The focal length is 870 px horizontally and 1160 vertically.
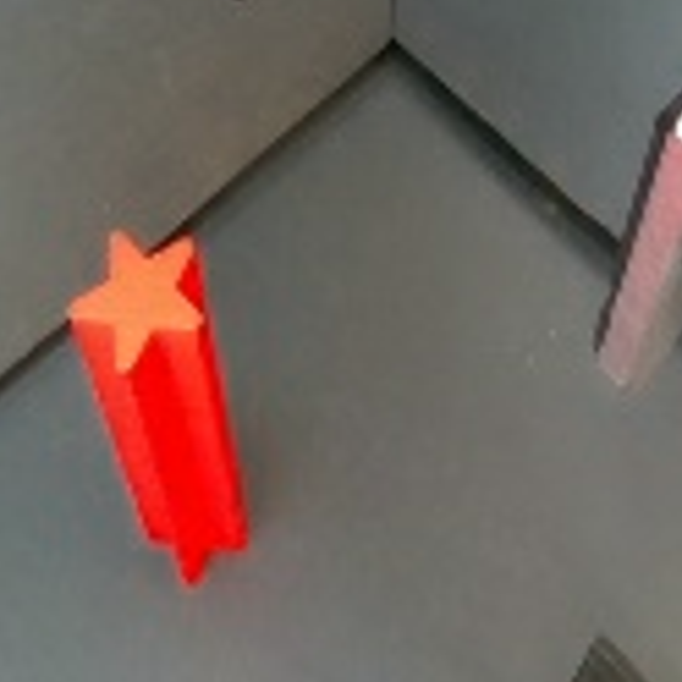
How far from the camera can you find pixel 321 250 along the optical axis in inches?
14.25

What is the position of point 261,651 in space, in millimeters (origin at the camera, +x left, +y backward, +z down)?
(26, -288, 77)

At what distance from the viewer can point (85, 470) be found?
32.0 cm

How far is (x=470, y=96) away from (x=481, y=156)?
22 millimetres

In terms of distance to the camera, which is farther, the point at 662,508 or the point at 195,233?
the point at 195,233

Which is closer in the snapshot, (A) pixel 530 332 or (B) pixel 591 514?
(B) pixel 591 514

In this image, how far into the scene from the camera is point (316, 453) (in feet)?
1.050

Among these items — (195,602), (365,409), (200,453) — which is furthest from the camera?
(365,409)

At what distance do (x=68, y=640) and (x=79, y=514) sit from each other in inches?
1.37

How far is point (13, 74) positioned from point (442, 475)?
195 mm

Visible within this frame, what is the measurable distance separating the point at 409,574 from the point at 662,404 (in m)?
0.111

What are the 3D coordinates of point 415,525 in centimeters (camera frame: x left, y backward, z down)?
(-2.7, -30.6, 4.9)

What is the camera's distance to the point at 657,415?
12.71 inches

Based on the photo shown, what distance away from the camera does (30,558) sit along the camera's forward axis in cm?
30.5

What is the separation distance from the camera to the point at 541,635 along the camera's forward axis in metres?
0.288

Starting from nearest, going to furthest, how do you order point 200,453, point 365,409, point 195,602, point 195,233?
point 200,453 → point 195,602 → point 365,409 → point 195,233

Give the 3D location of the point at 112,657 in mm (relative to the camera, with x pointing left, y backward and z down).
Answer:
(75, -289, 78)

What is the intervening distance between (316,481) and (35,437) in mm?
106

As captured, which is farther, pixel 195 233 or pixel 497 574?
pixel 195 233

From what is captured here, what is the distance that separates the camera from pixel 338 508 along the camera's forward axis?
0.310 meters

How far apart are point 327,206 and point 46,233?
11.4cm

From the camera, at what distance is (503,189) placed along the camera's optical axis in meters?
0.374

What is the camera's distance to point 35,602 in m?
0.298
